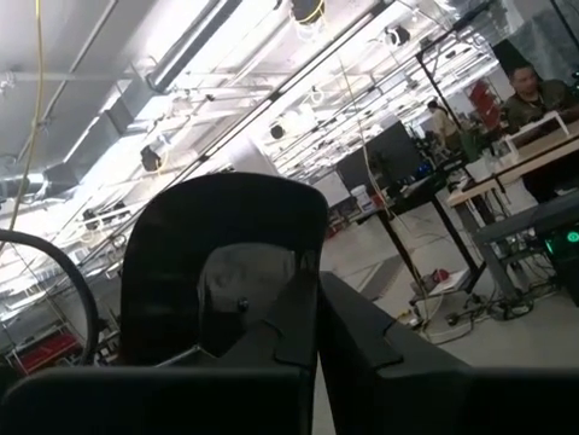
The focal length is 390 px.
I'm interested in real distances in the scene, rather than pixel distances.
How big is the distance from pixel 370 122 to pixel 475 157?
58.88 inches

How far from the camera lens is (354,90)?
14.128ft

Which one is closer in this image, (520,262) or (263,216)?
(263,216)

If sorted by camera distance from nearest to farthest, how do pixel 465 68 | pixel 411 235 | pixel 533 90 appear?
1. pixel 533 90
2. pixel 465 68
3. pixel 411 235

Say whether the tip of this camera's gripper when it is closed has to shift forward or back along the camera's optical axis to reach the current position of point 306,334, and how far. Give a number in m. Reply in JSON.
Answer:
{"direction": "back", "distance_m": 0.039}

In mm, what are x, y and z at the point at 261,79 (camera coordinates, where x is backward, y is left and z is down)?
(-4434, 323, -1550)

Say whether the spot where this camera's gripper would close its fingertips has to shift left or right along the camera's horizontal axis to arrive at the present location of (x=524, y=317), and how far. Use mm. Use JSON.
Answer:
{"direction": "right", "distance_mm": 1595}

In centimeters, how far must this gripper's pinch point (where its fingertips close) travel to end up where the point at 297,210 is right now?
2.4

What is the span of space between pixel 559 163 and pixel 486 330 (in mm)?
1244

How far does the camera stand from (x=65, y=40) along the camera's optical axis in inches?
104.76

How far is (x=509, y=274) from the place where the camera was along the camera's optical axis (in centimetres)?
316.6

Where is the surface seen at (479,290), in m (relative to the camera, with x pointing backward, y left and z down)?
(-3.497, -1.673, 0.644)

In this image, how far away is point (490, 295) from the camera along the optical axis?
10.873 ft

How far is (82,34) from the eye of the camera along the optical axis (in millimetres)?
2701

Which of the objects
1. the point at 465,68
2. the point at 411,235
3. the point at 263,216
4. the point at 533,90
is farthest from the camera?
the point at 411,235

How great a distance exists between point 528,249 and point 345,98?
239.6 cm

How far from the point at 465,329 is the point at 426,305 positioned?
2.236ft

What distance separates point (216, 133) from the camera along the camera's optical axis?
15.786 feet

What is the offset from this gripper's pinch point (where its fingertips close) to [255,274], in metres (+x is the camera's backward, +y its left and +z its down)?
(-0.007, 0.018, -0.003)

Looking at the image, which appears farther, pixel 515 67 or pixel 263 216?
pixel 515 67

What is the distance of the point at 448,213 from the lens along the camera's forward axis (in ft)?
11.237

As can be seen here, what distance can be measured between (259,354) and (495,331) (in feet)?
10.310

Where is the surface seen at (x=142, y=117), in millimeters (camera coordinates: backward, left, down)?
(-3588, 1350, -914)

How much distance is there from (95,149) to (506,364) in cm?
374.4

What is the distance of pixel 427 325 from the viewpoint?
11.385 feet

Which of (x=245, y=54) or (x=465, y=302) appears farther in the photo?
(x=245, y=54)

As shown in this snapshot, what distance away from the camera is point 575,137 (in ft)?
8.236
